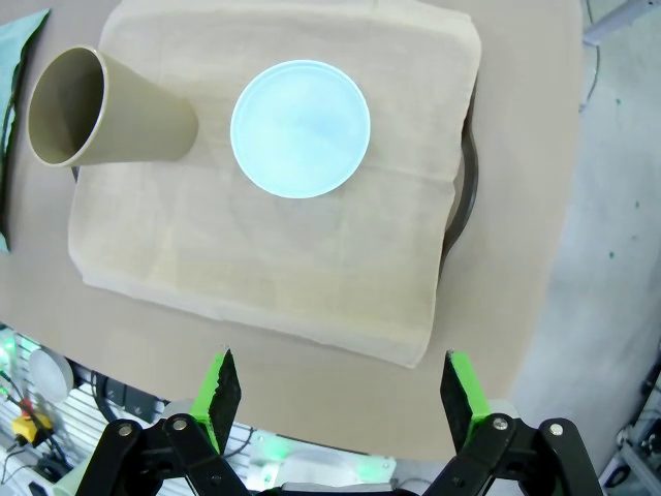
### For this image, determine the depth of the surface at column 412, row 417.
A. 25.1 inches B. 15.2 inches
B. 15.2 inches

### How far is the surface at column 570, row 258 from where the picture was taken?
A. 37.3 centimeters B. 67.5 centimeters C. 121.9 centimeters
C. 121.9 centimeters

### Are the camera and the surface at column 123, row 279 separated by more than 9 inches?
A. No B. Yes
B. Yes

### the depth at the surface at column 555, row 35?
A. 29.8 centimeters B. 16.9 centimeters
A. 29.8 centimeters

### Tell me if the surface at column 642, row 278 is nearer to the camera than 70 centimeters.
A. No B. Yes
A. No

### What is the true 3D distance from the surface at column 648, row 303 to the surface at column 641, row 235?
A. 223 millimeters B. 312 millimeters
B. 312 millimeters

